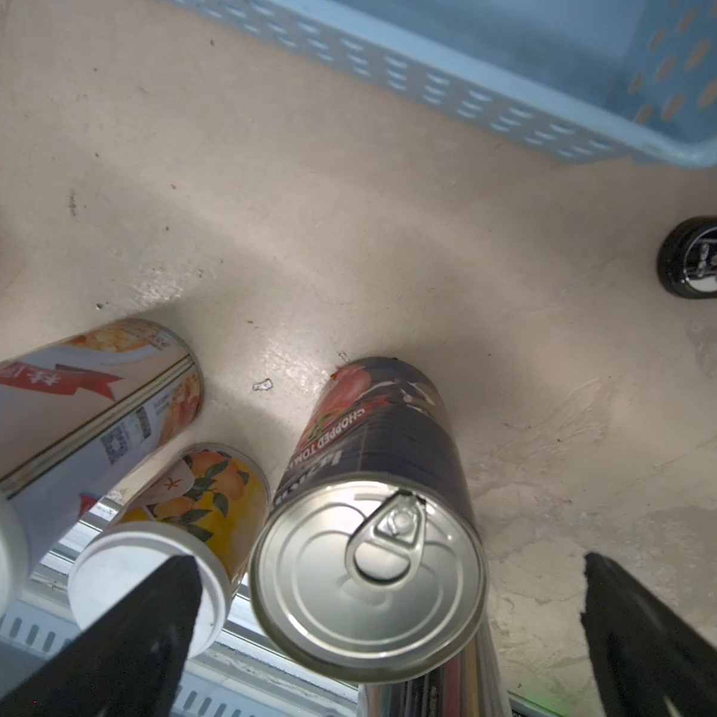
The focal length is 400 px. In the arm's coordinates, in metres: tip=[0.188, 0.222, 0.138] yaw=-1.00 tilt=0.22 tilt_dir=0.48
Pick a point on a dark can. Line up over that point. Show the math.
Dark can: pixel (370, 583)
Where the gripper would land: (391, 514)
Error right in the picture ~ -0.006 m
Error up in the picture ~ -0.022 m
Picture right, in the arm's axes = (cos(yaw), sin(yaw)) = (cos(-1.00), sin(-1.00)) = (0.540, -0.841)
Picture up, in the arm's axes = (-sin(yaw), cos(yaw)) = (0.841, 0.540)
Move = error right * picture right + error up * picture up = -0.006 * (0.540, -0.841) + (-0.022) * (0.841, 0.540) = (-0.022, -0.007) m
Target = tip + move = (0.188, 0.222) + (-0.022, -0.007) = (0.166, 0.215) m
Distance to move = sqrt((-0.022)**2 + (-0.007)**2) = 0.023 m
Lined up before the move (within 0.02 m)? 0.023 >= 0.02, so no
